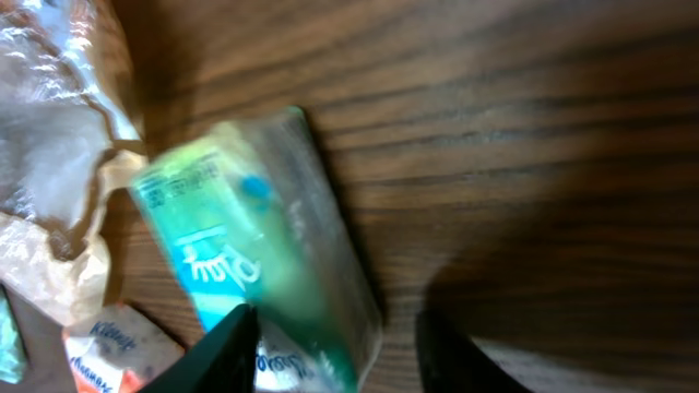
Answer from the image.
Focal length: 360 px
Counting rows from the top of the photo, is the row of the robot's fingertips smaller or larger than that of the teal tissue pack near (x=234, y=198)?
Larger.

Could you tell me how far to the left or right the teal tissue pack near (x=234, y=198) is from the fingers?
Left: 2.5 cm.

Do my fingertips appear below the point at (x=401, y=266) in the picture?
Yes.

